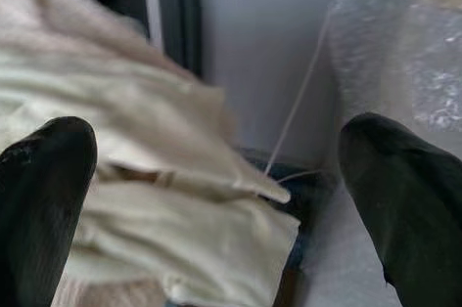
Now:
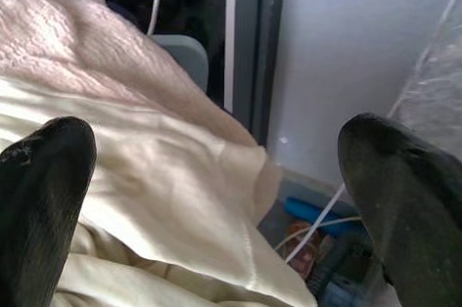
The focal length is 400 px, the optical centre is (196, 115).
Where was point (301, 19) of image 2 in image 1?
[219, 0]
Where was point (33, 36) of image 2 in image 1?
out of view
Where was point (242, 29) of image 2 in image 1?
[165, 16]
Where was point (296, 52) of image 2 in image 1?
[218, 32]
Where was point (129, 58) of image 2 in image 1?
[92, 24]
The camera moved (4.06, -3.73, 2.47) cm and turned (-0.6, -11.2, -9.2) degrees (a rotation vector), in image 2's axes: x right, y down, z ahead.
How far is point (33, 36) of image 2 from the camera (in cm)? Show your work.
In image 1: out of view, so can't triangulate
Depth ≈ 26.8 cm
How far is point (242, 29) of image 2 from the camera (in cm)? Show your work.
In image 1: (165, 16)
Lens distortion: small
Corrected for the turn = (165, 16) rotated by (0.6, 11.2, 9.2) degrees = (260, 13)
Shift in x = 260 − 242 = 18 px
Pixels from centre = 260 − 196 = 64 px
Depth = (focal length × move right − pixels from centre × move ahead) ÷ shift = (400 × 4.06 − 64 × 2.47) ÷ 18 = (1624 − 158.08) ÷ 18 = 1465.92 ÷ 18 = 81.4 cm
